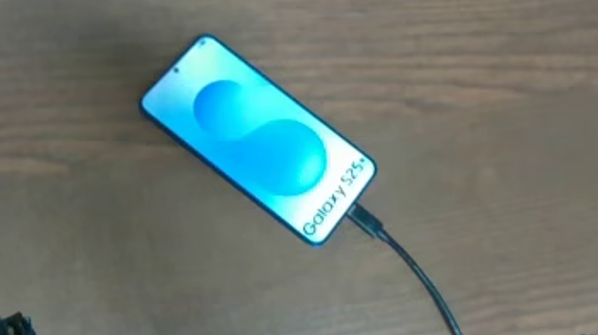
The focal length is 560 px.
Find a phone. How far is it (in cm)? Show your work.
Position in the image: (218, 106)
Endpoints: (169, 68), (348, 207)
Size in the image = √((348 − 169)² + (207 − 68)²) = 227 px
Actual size ≈ 15.5 cm
Depth = focal length × actual size ÷ size in the image = 560 × 15.5 ÷ 227 = 38.2 cm
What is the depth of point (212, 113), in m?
0.376
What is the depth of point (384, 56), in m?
0.422
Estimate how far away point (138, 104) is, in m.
0.378
